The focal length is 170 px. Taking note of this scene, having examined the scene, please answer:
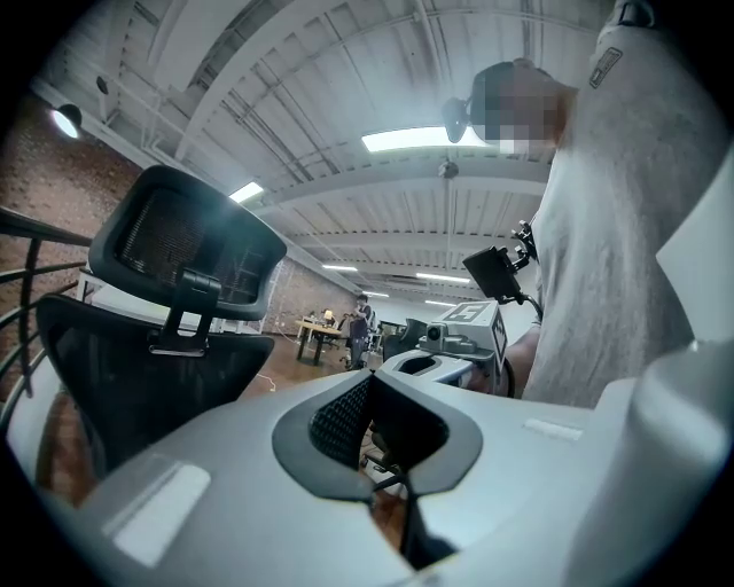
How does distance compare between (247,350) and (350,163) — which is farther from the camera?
(350,163)

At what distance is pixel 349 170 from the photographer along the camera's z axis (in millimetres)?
2138

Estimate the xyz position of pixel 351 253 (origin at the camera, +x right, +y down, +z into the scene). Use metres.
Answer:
(-0.521, -1.081, 5.116)

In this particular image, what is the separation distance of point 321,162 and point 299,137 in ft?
1.526

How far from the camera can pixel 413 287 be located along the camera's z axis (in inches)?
195.15

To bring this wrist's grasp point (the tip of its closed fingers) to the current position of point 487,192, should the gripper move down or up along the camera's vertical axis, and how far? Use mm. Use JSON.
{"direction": "up", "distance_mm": 1368}

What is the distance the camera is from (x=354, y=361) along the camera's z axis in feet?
10.566

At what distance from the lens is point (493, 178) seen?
1314mm

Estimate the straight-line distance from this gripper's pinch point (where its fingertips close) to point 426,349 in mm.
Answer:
139

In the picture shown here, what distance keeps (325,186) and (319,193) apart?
13.1cm

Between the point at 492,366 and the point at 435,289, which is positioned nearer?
the point at 492,366

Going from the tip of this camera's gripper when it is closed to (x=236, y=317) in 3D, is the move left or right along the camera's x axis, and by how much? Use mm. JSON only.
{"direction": "left", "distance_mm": 253}

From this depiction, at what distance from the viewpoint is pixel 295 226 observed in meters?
4.136

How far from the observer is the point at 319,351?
3311 mm

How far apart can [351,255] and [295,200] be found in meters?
2.730

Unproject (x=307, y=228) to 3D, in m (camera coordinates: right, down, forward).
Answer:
(-1.533, -1.543, 4.099)

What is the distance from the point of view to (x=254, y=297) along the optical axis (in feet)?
1.068

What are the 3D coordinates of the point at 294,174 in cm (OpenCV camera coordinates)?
(-120.0, -185.2, 236.2)

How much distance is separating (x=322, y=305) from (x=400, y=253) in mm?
3367

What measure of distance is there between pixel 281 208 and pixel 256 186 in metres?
0.971

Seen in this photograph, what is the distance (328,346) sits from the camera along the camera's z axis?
208.16 inches

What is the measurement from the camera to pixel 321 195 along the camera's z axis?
236.6 centimetres

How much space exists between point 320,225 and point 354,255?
1545 mm

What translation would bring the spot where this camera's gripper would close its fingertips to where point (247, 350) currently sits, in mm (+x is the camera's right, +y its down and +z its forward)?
(-300, 92, 244)

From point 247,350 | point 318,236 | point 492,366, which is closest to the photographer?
point 492,366

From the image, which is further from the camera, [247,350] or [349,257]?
[349,257]

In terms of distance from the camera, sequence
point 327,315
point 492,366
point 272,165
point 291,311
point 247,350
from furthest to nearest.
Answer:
point 291,311, point 327,315, point 272,165, point 247,350, point 492,366
